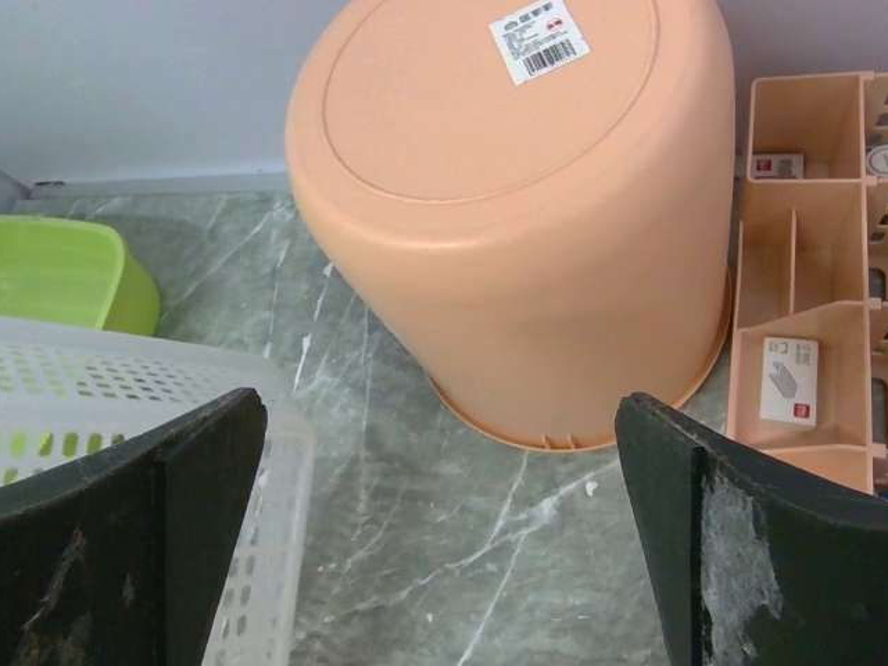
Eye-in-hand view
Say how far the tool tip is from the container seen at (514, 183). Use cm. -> About 11.0 cm.
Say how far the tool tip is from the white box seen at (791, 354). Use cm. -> About 29.9 cm.
